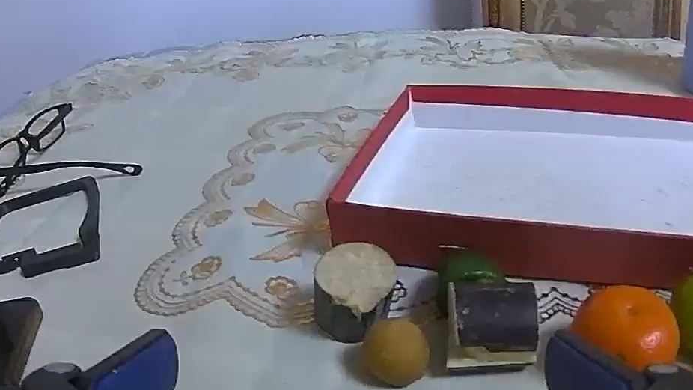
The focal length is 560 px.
true width of the small brown round fruit near (397, 345) - 2.5 cm
estimated 3D distance, the small brown round fruit near (397, 345) to the shallow red box near (579, 186) - 18.9 cm
camera depth of the shallow red box near (579, 186) - 33.4 cm
range to the small brown round fruit near (397, 345) - 20.5 cm
